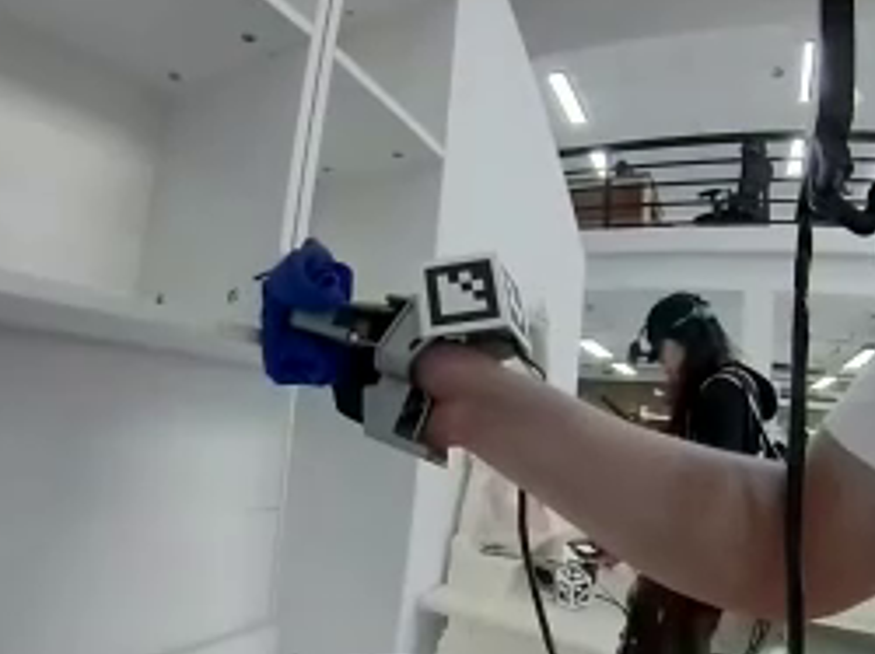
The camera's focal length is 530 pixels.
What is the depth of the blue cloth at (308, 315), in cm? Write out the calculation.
Real size ~ 12.5 cm
Endpoints: (308, 239), (308, 386)
Apparent size = 386 - 239 = 147 px
Depth = focal length * real size / apparent size = 530 * 12.5 / 147 = 45.1 cm
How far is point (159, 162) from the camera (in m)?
0.588
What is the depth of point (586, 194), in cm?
486.2
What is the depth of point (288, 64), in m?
0.477
